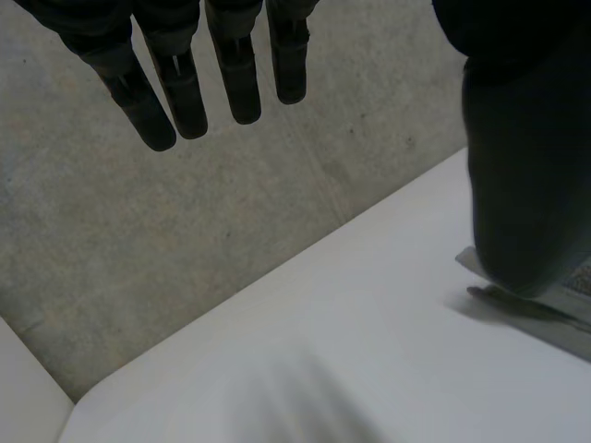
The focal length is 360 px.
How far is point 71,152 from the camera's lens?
56.4 cm

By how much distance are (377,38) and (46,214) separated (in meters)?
0.670

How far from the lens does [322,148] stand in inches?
27.48

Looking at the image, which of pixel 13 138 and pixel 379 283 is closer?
pixel 379 283

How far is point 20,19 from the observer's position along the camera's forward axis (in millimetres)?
528

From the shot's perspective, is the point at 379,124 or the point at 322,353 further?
the point at 379,124

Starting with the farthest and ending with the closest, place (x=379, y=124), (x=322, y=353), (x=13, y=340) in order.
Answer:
(x=379, y=124)
(x=13, y=340)
(x=322, y=353)

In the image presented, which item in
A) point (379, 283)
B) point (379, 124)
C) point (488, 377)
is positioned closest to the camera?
point (488, 377)

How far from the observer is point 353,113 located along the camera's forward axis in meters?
0.711

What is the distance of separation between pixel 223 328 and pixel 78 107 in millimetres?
411

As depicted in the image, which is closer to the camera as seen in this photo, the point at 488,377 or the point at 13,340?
the point at 488,377

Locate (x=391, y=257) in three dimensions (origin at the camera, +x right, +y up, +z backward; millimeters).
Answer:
(126, -44, -477)

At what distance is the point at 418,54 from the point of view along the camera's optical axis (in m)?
0.745

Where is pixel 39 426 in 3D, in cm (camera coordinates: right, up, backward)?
(-34.4, -27.1, -48.1)

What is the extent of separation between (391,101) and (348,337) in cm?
53.6

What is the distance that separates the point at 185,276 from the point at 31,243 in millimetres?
238

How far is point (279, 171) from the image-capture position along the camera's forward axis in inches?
26.58

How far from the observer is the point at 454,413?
23.2 centimetres

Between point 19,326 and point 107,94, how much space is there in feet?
1.280

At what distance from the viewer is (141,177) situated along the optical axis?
0.600 m

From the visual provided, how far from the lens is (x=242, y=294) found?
64.4 cm

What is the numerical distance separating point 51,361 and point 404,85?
81.5cm

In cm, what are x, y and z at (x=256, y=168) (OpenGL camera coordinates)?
(-7.3, 10.2, -66.1)
